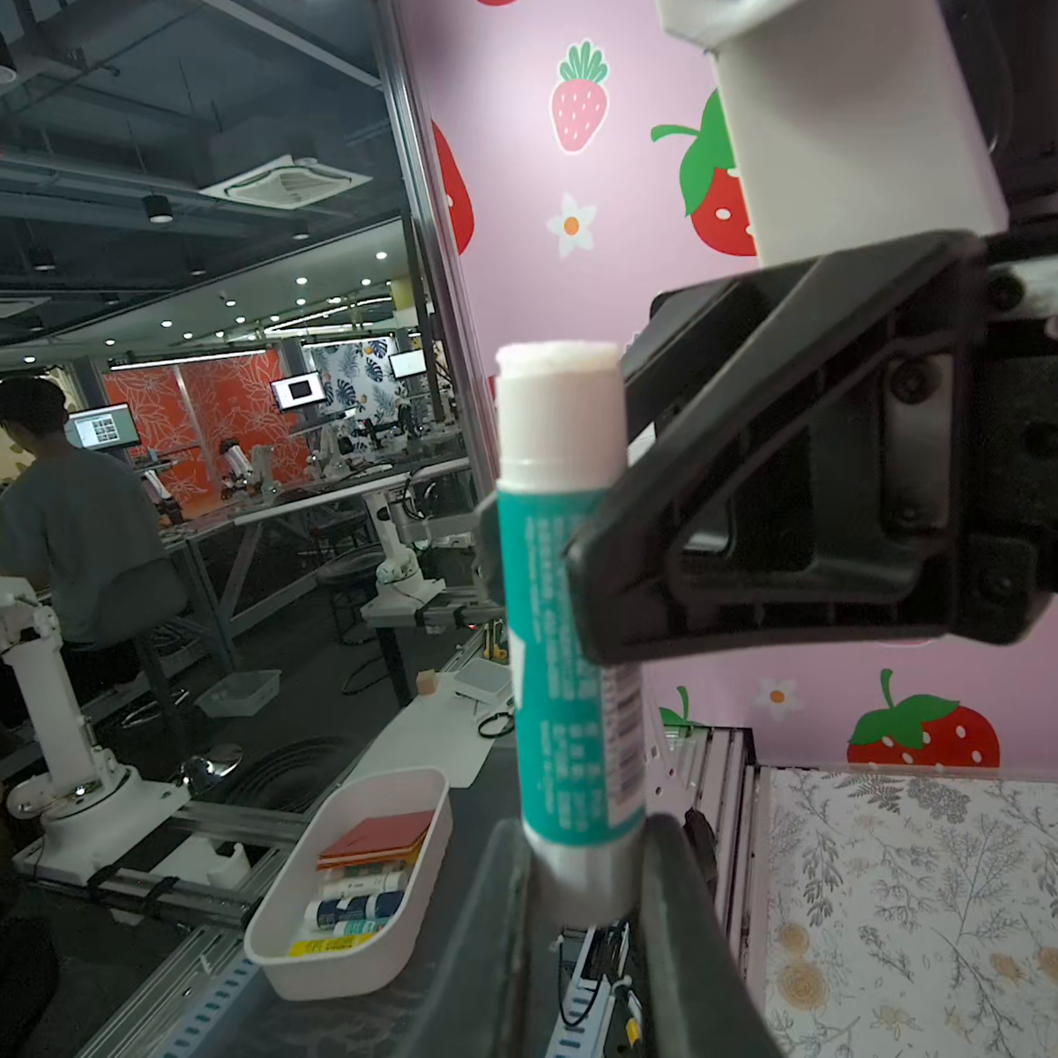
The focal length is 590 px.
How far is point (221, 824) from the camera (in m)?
0.81
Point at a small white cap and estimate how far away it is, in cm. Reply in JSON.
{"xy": [560, 380], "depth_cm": 7.7}
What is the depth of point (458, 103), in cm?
68.1
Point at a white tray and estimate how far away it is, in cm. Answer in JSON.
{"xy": [331, 975], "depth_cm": 54.7}
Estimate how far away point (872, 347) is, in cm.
10.0
